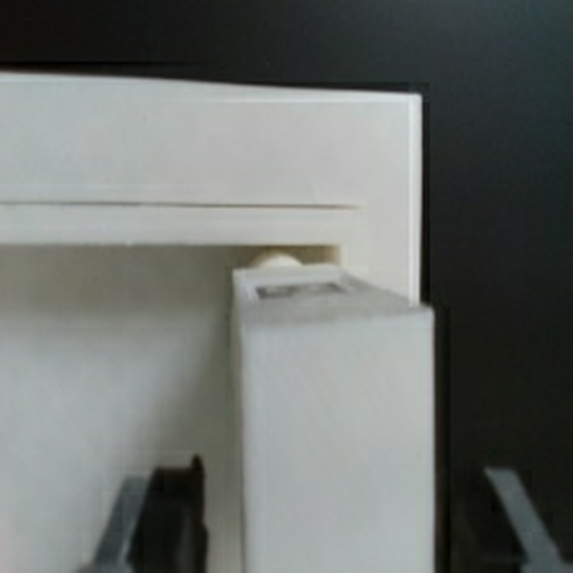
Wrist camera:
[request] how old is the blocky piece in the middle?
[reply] i can't tell its age from a photo.
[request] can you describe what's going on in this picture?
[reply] a white, rectangular block-like piece sits between two dark gripper fingers, over the corner of a flat white panel with a raised edge. a small rounded cream-colored bit peeks out behind the block. the surface around the panel is plain and nearly black.
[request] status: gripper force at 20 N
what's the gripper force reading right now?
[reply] the gripper force is at 20 N.
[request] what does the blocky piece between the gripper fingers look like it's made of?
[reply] plastic, by the look of it
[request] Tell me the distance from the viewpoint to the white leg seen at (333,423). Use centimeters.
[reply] 6.2
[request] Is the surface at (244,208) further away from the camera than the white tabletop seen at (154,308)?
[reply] no
